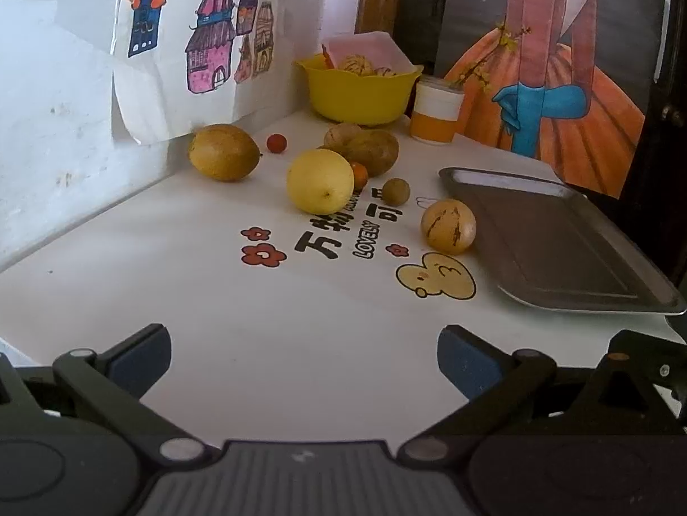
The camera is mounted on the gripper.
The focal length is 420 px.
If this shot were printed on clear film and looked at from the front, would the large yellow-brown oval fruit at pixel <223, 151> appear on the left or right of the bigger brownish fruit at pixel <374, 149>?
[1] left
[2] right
[1] left

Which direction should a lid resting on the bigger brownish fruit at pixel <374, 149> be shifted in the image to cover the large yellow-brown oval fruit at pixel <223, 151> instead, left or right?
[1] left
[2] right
[1] left

